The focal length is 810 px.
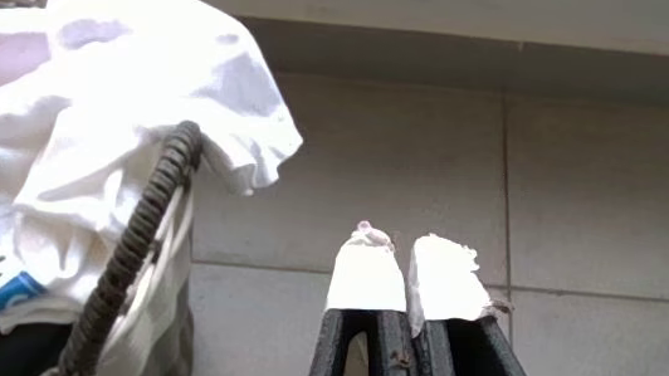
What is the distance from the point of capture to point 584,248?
0.808 m

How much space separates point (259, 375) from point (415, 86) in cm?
35.4

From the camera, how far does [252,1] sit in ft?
2.718

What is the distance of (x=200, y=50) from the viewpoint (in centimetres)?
45.0

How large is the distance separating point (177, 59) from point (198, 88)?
0.064 ft

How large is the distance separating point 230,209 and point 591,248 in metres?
0.358

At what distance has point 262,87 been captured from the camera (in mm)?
489

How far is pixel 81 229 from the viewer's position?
0.412 m

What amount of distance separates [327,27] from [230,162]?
1.468 ft

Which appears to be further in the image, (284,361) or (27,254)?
(284,361)

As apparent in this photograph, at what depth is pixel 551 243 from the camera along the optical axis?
80.8cm

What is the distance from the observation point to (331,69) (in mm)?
887

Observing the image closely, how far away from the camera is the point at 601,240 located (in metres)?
0.812

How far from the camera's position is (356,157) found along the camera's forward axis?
85.2 centimetres

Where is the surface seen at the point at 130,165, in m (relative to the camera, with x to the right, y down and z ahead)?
(-0.102, -0.011, 0.416)

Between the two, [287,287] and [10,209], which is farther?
[287,287]

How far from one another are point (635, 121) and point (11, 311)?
2.264ft

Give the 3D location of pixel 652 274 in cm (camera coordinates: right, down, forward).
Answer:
(30.9, 8.5, 79.6)

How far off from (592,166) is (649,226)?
8.4cm

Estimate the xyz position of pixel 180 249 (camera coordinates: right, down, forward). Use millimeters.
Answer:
(-81, 33, 436)

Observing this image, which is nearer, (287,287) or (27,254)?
(27,254)
